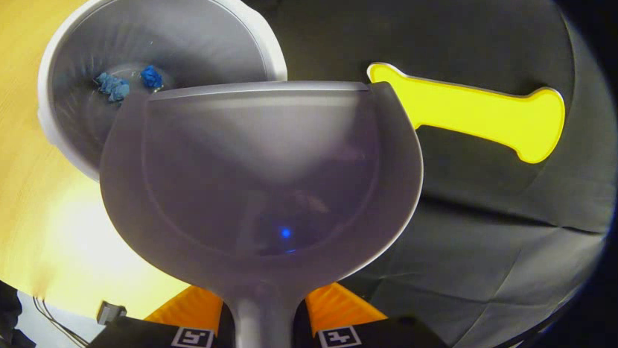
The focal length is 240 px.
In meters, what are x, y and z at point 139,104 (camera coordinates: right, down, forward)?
(-0.119, -0.057, 0.132)

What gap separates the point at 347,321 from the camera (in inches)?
3.21

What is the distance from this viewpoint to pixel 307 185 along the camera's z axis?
161 millimetres

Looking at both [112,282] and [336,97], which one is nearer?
[336,97]

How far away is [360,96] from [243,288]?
0.16 metres

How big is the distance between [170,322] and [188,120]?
14.2 centimetres

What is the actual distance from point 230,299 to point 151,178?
10.2 cm

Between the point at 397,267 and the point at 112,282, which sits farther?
the point at 397,267

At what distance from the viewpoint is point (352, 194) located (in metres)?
0.16

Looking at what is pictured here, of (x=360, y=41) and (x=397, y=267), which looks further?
(x=397, y=267)

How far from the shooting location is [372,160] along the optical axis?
167 mm

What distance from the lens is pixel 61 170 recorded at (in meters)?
0.22

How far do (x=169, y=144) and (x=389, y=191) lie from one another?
152 millimetres

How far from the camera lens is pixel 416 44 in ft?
0.84

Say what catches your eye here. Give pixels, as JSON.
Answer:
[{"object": "white bin", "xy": [81, 138]}]

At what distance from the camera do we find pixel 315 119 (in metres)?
0.16

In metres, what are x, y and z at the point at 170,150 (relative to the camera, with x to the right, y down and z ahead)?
(-0.094, -0.018, 0.142)

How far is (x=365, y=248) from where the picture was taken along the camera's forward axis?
0.411 ft
